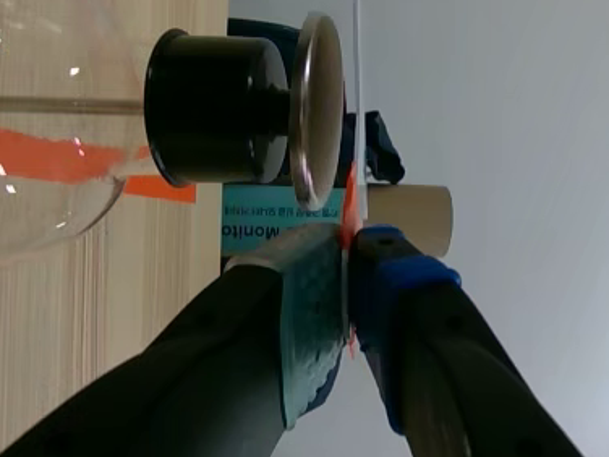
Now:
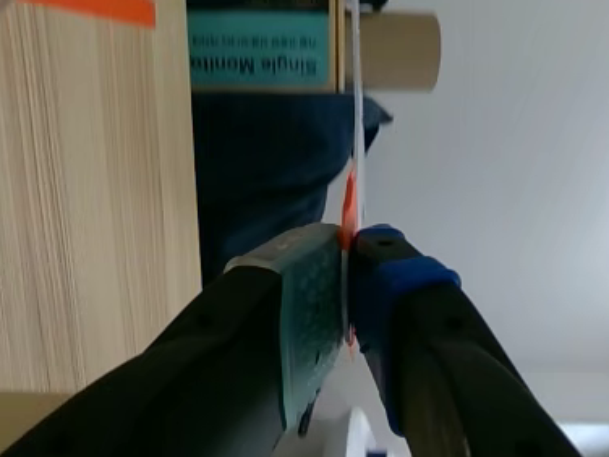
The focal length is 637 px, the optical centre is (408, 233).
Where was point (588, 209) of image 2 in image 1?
[602, 367]
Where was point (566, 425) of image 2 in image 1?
out of view
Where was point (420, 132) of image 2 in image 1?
hidden
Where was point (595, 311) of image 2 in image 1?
out of view
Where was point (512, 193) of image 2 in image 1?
[524, 350]
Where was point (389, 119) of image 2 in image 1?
hidden
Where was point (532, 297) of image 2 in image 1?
out of view
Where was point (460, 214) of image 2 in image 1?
hidden
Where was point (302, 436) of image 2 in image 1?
out of view
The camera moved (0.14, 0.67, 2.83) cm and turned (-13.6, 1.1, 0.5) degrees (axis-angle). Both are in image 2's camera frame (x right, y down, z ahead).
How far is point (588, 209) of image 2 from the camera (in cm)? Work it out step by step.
Match in image 1: (602, 367)
Lens distortion: small
Without the rotation = (602, 367) rotated by (13.6, -1.1, -0.5) degrees = (585, 212)
Disparity in x = 585 - 588 = -3 px, too small to triangulate
Estimated depth ≈ 158.1 cm
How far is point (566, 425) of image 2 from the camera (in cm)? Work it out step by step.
Match in image 1: out of view, so can't triangulate
Estimated depth ≈ 253.9 cm
